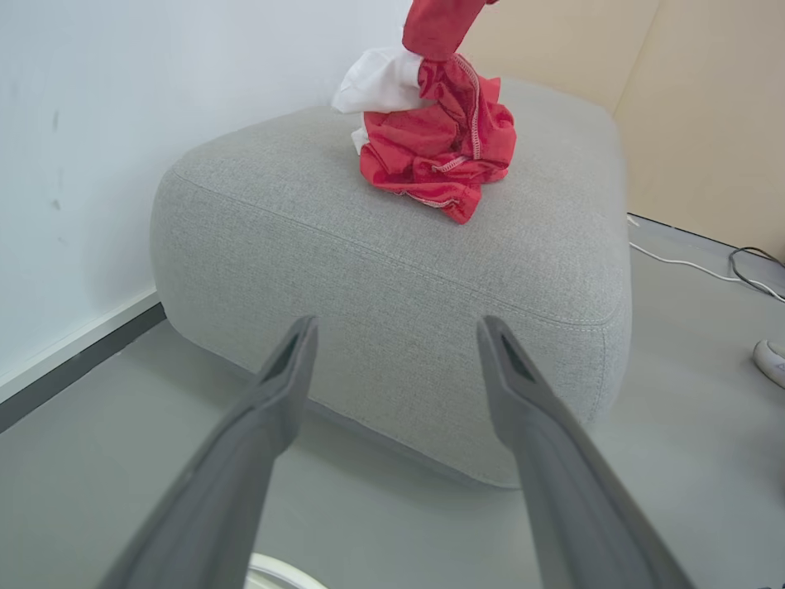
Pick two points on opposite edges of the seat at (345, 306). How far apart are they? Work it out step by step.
True size ≈ 55.5 cm
Opposite edges: (178, 331), (630, 266)
Apparent size = √((630 − 178)² + (331 − 266)²) = 457 px
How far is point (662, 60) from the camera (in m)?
1.15
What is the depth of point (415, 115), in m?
0.40
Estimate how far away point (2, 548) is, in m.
0.41
